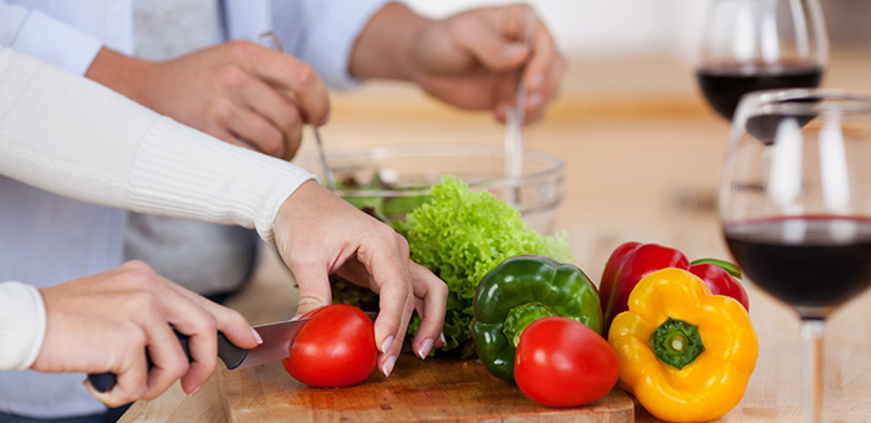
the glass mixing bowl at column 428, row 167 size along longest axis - 9.4 inches
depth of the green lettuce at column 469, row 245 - 40.6 inches
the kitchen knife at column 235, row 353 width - 0.9 inches
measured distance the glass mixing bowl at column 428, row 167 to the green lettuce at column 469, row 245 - 12.7 inches
